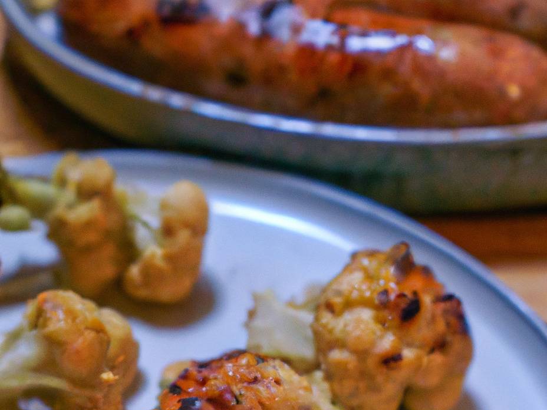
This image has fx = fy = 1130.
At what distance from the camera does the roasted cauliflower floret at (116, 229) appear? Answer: The z-distance from the camera to the roasted cauliflower floret at (116, 229) is 10.6 inches.
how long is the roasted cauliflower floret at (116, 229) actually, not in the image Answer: In the real world, the longest dimension of the roasted cauliflower floret at (116, 229) is about 2.0 inches.
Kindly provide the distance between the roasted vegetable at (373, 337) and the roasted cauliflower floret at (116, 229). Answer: The 3D distance between the roasted vegetable at (373, 337) and the roasted cauliflower floret at (116, 229) comes to 2.9 inches.
